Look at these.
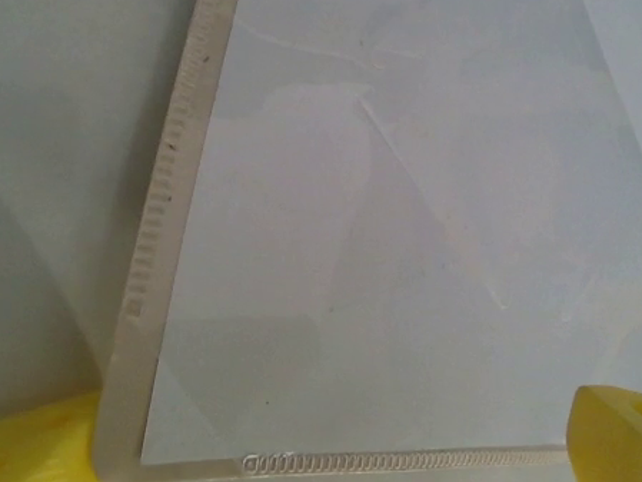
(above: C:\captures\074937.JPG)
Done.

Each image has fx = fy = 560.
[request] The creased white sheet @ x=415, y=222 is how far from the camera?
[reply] About 0.123 metres.
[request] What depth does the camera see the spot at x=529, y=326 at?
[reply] About 0.147 metres.
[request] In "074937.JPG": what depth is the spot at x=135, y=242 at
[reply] About 0.093 metres.
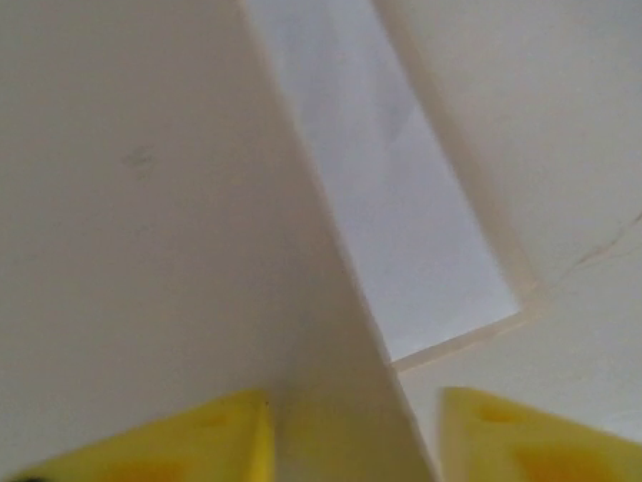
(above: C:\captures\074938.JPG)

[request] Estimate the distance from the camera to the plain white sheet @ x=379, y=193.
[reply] About 0.190 metres.
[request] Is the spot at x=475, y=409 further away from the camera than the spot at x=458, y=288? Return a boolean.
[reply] False
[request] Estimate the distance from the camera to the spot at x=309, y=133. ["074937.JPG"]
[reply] About 0.107 metres.
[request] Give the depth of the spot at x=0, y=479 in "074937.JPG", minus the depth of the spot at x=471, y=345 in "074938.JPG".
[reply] -0.121 metres.
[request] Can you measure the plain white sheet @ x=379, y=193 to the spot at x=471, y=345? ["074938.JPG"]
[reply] About 0.059 metres.
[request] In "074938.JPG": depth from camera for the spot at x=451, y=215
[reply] About 0.185 metres.
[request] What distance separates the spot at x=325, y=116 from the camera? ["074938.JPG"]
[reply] About 0.192 metres.
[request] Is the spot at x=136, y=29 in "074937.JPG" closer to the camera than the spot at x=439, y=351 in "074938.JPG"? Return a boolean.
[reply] True
